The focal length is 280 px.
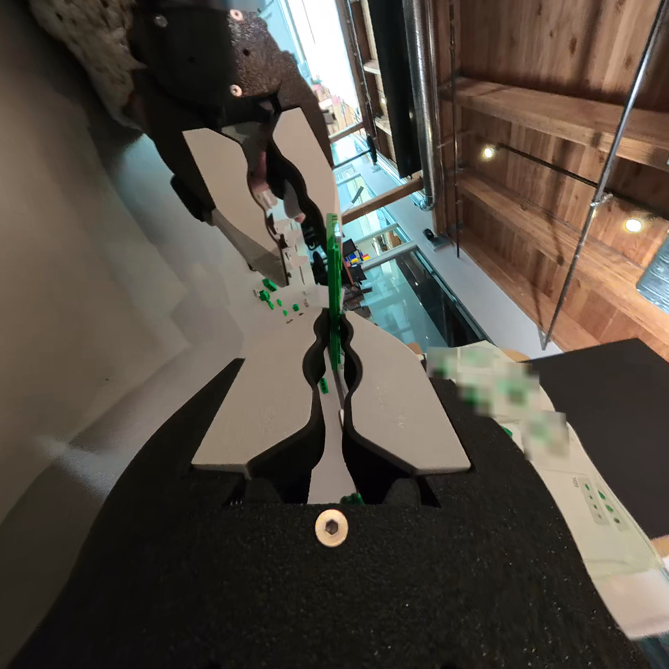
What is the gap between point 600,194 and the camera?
2.233 meters

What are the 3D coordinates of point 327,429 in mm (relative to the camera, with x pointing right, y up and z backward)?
(-10, -128, -380)

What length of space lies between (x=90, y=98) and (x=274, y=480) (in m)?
0.253

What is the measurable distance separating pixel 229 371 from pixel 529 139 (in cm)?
469.0

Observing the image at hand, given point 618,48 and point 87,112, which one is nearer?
point 87,112

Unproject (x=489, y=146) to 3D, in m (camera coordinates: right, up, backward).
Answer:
(2.078, 2.533, -3.775)

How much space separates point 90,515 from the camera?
0.302ft

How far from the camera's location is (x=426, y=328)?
4.982 meters

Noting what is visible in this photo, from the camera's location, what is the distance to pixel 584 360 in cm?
53.7

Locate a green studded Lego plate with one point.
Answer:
[333, 275]

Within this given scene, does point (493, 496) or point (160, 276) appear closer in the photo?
point (493, 496)

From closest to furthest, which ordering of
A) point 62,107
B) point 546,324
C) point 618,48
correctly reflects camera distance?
point 62,107 → point 618,48 → point 546,324

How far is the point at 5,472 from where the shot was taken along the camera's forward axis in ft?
0.255

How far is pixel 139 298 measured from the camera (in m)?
0.150

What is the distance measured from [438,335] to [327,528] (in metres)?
5.086

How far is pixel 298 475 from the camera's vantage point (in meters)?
0.074

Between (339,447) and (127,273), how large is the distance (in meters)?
0.339

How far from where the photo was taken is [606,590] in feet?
8.229
